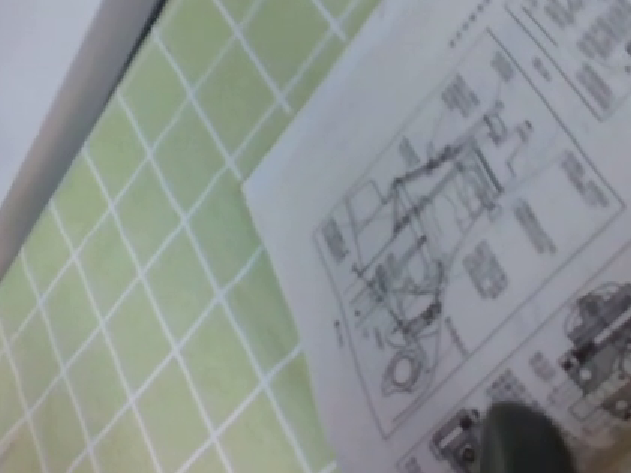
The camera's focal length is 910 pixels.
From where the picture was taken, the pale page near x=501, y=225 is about 12 inches away.
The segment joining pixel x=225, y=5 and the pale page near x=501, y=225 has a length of 9 inches.
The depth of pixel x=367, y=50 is 15 inches.
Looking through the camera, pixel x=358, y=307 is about 13 inches away.
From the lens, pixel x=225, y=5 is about 18 inches away.
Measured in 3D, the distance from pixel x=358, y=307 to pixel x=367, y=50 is 4 inches.
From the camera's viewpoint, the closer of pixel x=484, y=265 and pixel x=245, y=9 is pixel x=484, y=265.
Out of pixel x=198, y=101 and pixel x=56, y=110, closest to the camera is pixel x=198, y=101.
